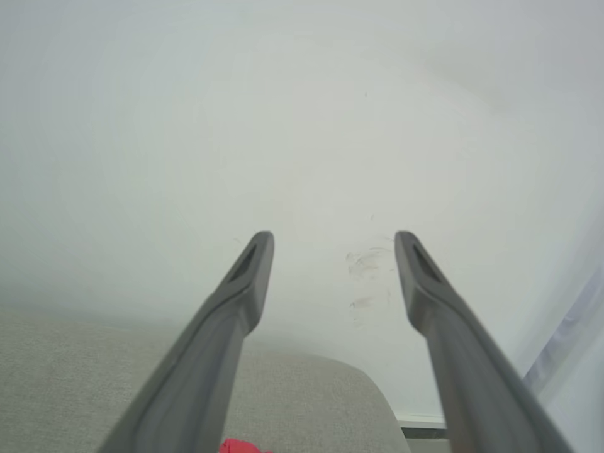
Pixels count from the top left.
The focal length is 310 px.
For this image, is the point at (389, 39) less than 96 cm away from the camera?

Yep.

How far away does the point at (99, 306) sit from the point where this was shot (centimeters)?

Approx. 56.0 cm.

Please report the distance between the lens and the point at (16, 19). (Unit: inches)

Approx. 16.4 in.

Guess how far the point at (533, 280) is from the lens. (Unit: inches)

Approx. 23.7 in.

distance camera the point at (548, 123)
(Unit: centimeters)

Approx. 48.7 cm.

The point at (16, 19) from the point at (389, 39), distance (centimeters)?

Approx. 51.0 cm.

